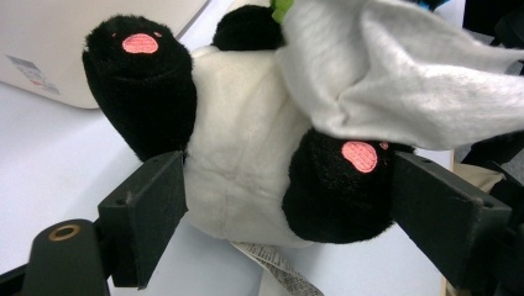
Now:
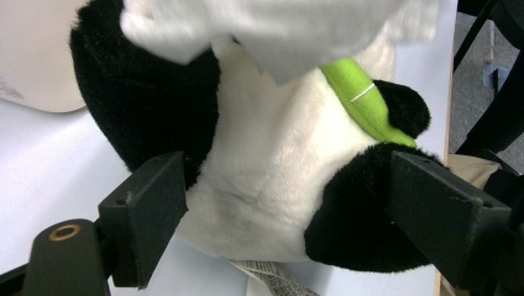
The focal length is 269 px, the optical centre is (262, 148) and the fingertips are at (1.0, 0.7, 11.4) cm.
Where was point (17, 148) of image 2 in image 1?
[50, 140]
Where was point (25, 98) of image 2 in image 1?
[60, 93]
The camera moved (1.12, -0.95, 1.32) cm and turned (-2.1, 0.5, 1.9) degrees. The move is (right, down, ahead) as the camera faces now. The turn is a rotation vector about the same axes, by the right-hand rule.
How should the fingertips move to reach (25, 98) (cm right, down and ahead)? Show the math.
Same point in image 1: (60, 93)
Lens distortion: small
With the camera's turn undone = (60, 93) rotated by (2.1, -0.5, -1.9) degrees = (53, 89)
Shift in x = 53 - 25 = 28 px
Pixels from centre = 53 - 262 = -209 px
Depth = (focal length * move right - pixels from centre * move ahead) / shift = (269 * 1.12 - (-209) * 1.32) / 28 = (301.28 - (-275.88)) / 28 = 577.16 / 28 = 20.6 cm
Right of the camera ~ -18.3 cm
Down from the camera ~ -3.9 cm
From the fingertips = (right, down, depth) - fingertips = (-18.3, -3.9, 20.6) - (1.0, 0.7, 11.4) = (-19.3, -4.6, 9.2) cm
Between the fingers? no
